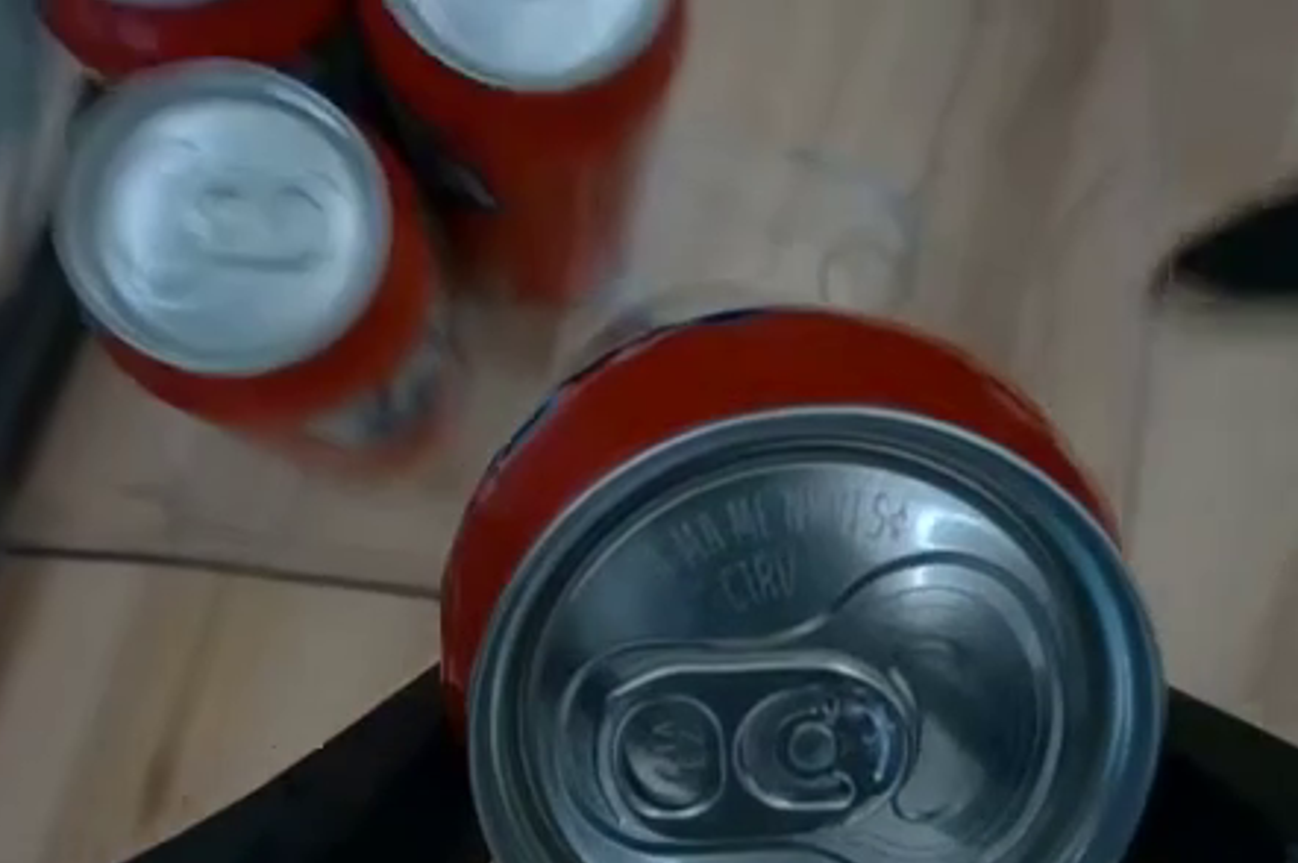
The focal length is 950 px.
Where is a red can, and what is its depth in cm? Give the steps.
Position in the image: (236, 230)
Edges: (218, 420), (315, 93)
Span in pixels = √((315 − 218)² + (420 − 93)²) = 341 px
Actual span ≈ 5.7 cm
Depth = focal length × actual span ÷ span in pixels = 950 × 5.7 ÷ 341 = 15.9 cm
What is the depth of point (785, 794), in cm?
7.1
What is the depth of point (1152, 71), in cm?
31.9
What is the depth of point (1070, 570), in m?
0.070
